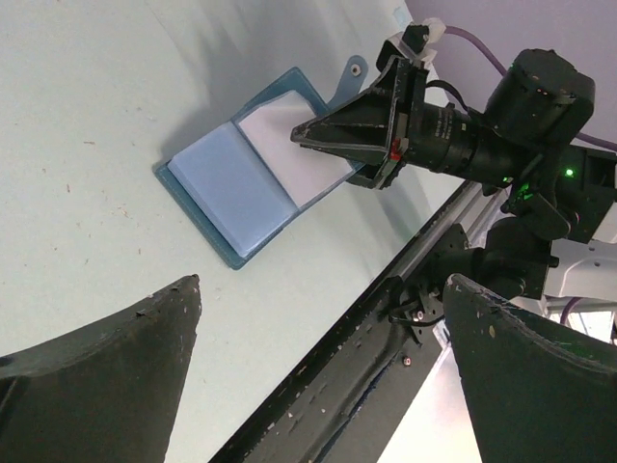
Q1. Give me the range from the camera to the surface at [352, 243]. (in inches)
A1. About 18.1 in from the camera.

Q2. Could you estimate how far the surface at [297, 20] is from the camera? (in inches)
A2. Roughly 18.6 in from the viewpoint.

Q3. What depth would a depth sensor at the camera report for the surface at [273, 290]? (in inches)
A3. The camera is 14.9 in from the surface at [273, 290].

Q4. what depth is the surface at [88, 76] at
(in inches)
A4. Close to 12.1 in.

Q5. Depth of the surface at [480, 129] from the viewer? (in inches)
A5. Maybe 13.6 in.

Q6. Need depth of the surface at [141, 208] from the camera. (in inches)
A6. Roughly 12.4 in from the viewpoint.

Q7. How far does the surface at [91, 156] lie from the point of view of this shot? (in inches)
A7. 11.7 in or so.

